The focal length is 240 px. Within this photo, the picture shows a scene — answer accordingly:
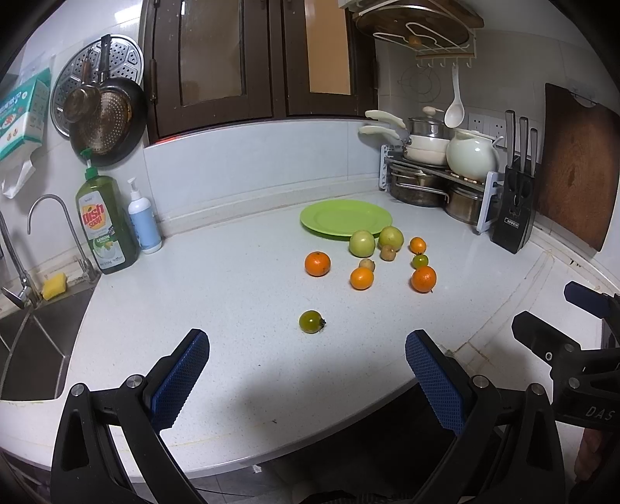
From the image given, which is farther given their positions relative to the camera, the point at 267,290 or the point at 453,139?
the point at 453,139

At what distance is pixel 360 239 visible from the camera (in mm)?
419

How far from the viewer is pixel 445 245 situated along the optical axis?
0.460 m

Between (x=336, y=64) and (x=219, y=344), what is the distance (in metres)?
0.859

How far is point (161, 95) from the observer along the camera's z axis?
429 millimetres

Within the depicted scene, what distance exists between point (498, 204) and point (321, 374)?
0.623 m

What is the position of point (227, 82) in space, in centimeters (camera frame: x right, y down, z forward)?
(-22.8, -51.0, 50.5)

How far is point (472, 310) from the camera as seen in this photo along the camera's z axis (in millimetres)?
296

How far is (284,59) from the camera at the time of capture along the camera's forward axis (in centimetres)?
51.8

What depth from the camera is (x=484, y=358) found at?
0.223m

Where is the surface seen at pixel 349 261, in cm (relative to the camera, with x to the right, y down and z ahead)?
(7.5, -0.2, 42.5)

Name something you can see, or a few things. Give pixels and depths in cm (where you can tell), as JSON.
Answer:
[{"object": "white pump bottle", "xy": [143, 225], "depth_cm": 44.7}, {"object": "sink", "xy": [27, 349]}, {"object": "dish soap bottle", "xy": [104, 229], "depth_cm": 37.2}, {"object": "empty green plate", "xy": [345, 217], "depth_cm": 58.3}]

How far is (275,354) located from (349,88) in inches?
33.04

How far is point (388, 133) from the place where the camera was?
2.073ft

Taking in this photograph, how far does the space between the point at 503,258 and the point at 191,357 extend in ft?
1.968

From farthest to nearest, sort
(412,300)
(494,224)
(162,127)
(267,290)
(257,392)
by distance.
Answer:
(494,224)
(162,127)
(267,290)
(412,300)
(257,392)

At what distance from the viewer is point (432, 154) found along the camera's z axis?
57.7 centimetres

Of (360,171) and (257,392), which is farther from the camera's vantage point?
(360,171)
